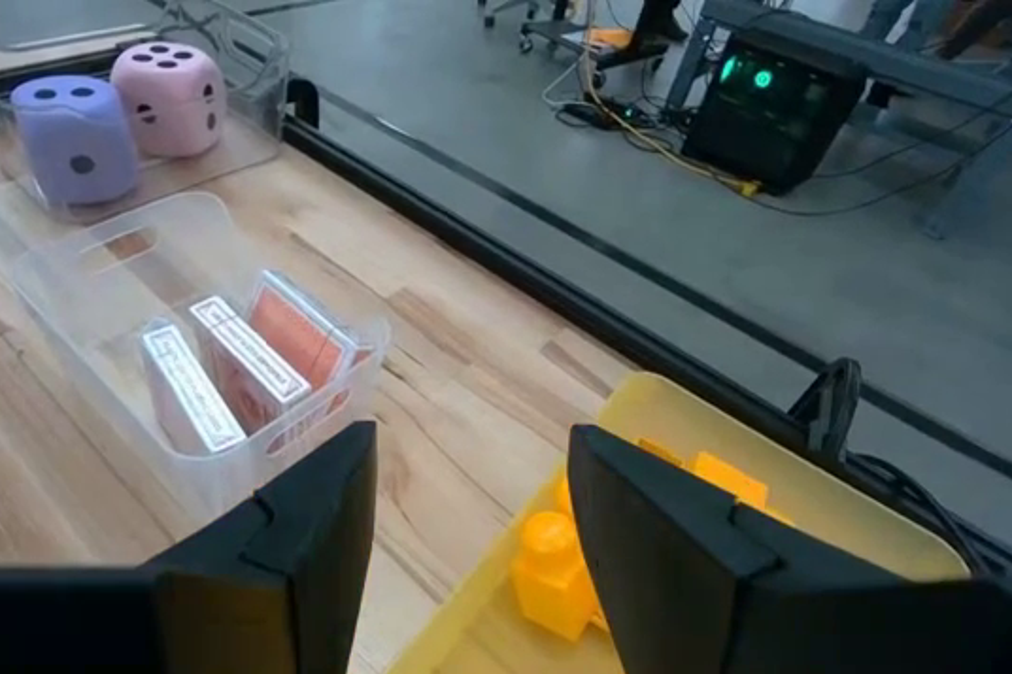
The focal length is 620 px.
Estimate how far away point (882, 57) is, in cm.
227.3
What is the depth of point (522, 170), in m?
2.50
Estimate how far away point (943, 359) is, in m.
1.91
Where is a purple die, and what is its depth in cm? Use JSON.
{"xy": [74, 133], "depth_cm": 48.3}
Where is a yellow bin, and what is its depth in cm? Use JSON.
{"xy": [478, 642], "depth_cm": 31.1}
